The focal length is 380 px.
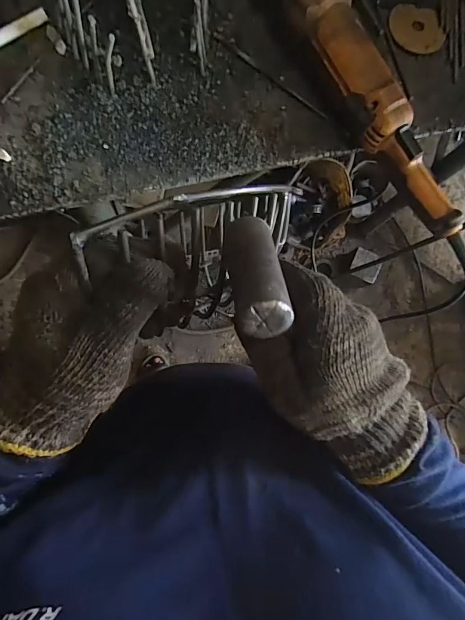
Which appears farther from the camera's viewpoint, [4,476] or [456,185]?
[456,185]

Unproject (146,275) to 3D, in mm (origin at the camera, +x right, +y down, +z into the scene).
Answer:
(-46, -18, 208)

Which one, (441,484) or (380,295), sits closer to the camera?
(441,484)

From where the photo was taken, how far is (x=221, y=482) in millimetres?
253

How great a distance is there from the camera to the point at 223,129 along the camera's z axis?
1.504ft

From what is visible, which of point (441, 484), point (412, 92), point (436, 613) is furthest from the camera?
point (412, 92)

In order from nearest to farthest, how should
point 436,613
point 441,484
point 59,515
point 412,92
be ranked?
point 436,613 < point 59,515 < point 441,484 < point 412,92

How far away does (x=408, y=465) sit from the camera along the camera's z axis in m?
0.25

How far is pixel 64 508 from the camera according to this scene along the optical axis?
241mm

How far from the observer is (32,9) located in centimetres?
45.0

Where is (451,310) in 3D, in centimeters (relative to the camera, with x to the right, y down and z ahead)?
(79.3, 0.4, 136.2)

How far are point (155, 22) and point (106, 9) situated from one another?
54mm

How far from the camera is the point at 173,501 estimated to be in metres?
0.24

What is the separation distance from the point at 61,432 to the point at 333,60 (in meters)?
0.45

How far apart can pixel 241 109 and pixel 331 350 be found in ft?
1.17

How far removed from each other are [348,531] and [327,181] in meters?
1.15

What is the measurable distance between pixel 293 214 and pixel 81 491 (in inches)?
42.07

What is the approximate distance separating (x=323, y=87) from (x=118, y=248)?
390 mm

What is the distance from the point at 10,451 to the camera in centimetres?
23.5

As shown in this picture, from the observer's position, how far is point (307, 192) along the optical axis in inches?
48.20

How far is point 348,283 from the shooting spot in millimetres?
1257

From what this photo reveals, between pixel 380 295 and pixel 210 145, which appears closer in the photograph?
pixel 210 145

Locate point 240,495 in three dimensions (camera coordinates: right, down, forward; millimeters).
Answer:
(5, 122, 247)
